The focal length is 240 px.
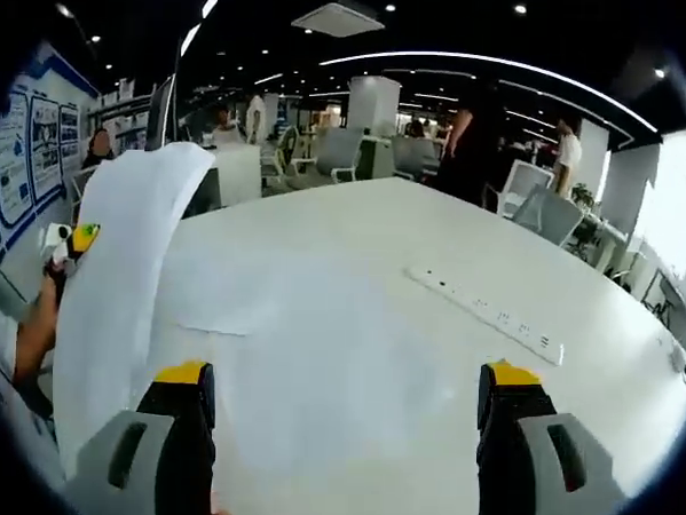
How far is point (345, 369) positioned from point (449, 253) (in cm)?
33.5

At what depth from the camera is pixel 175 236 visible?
423mm

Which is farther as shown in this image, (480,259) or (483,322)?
(480,259)

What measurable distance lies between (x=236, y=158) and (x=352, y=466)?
2.084 metres

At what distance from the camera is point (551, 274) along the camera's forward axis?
1.380 ft

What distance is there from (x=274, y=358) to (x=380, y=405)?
116 millimetres

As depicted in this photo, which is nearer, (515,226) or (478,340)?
(478,340)

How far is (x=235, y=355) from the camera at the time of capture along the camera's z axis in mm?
222

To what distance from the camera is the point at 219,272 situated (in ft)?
1.108

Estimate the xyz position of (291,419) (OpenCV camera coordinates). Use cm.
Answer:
(-4.5, 14.0, 17.2)

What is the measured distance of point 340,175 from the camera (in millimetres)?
2083

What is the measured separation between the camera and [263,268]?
1.184ft

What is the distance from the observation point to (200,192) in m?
1.621

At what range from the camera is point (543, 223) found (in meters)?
0.770

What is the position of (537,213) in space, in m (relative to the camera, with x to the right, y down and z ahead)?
(0.905, -0.209, 0.840)

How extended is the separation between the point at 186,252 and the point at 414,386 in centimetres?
42.0

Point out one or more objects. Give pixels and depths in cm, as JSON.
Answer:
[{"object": "long white power strip", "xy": [487, 315], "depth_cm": 30.1}, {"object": "white table", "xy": [357, 245], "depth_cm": 44.6}]

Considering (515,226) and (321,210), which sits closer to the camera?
(321,210)
